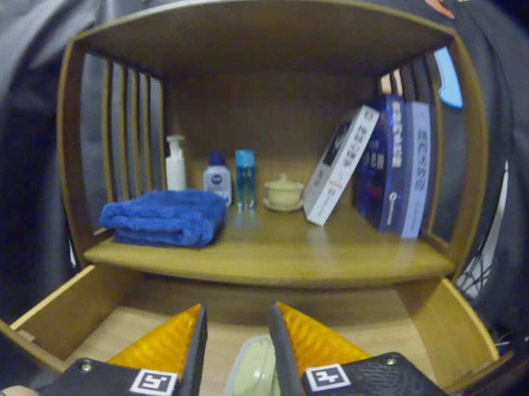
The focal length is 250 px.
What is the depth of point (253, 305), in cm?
38.1
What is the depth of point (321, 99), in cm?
50.2
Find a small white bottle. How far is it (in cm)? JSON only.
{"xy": [217, 178], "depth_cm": 53.4}
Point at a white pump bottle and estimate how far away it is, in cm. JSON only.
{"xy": [176, 164], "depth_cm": 52.8}
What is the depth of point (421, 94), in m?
0.28
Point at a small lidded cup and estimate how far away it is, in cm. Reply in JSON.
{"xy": [285, 191], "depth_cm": 48.0}
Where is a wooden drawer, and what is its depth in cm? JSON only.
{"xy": [71, 312], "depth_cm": 26.3}
